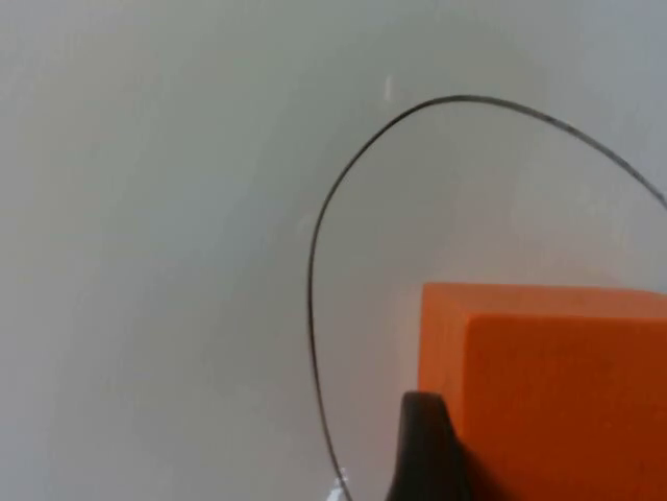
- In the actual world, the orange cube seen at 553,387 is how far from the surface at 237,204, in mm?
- Roughly 82 mm.
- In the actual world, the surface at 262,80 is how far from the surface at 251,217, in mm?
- Roughly 31 mm.
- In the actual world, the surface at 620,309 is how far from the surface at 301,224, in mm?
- Roughly 70 mm.
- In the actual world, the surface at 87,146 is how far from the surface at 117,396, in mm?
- Roughly 57 mm.
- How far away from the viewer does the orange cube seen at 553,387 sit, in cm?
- Roughly 9.3 cm.
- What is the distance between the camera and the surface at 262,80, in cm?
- Roughly 14.5 cm.
